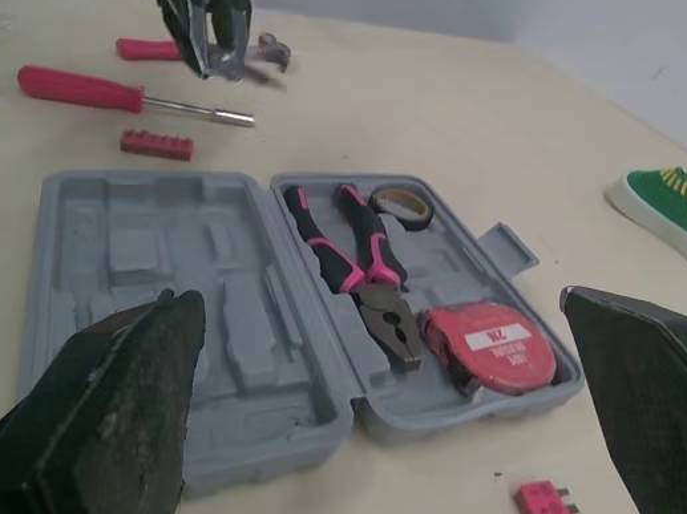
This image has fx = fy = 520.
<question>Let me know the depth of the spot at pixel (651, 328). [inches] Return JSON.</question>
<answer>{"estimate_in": 2.8}</answer>
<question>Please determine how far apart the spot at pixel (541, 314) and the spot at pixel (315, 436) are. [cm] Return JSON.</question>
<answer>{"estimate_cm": 17.9}</answer>
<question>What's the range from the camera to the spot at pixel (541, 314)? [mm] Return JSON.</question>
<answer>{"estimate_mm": 318}</answer>
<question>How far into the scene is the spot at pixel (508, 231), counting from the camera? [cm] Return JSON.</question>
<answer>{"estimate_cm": 33.2}</answer>
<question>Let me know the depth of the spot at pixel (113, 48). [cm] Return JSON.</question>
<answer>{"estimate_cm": 49.1}</answer>
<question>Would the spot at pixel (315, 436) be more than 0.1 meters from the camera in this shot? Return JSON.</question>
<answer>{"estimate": true}</answer>
